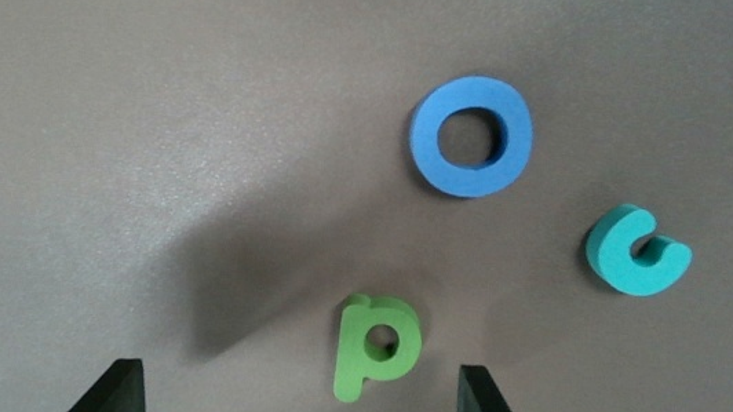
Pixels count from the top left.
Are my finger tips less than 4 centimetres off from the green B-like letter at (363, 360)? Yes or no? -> yes
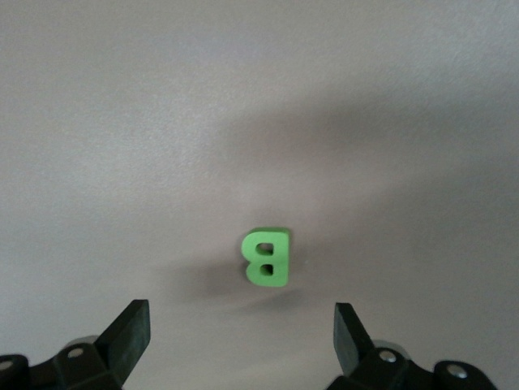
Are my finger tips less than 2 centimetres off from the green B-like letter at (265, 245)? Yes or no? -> no
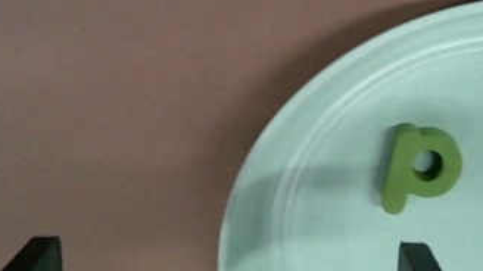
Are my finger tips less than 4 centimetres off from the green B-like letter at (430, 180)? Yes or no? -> no
